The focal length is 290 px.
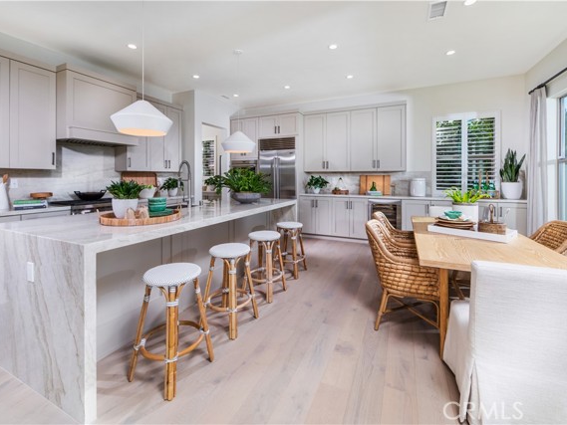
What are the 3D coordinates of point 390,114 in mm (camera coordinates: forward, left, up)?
(5318, -1966, 1804)

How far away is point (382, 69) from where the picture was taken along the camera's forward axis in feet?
14.3

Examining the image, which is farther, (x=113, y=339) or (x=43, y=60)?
(x=43, y=60)

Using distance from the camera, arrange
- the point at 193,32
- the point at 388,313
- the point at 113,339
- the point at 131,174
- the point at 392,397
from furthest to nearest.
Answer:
the point at 131,174
the point at 193,32
the point at 388,313
the point at 113,339
the point at 392,397

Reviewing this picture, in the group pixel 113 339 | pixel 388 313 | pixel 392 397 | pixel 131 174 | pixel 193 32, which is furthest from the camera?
pixel 131 174

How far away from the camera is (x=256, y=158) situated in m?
6.30

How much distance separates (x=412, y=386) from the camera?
1.67 metres

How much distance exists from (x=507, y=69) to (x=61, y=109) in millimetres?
6229

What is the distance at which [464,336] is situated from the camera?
1578 millimetres

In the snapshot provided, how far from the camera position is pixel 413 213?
4970 millimetres

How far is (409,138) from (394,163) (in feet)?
1.78

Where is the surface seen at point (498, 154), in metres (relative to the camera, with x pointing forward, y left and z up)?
(4.79, -3.56, 0.96)

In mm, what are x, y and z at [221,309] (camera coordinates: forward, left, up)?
(2180, 472, -736)

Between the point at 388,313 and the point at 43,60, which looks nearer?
the point at 388,313

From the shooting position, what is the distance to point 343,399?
5.18ft

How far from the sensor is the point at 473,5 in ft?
9.07

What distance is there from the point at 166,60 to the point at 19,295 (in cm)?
349

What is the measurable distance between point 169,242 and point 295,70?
3310 millimetres

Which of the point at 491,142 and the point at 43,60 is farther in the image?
the point at 491,142

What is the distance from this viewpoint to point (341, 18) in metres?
2.97

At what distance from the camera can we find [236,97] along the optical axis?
5.75 meters

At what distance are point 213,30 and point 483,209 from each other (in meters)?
4.62

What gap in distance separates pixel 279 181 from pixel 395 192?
2321 mm
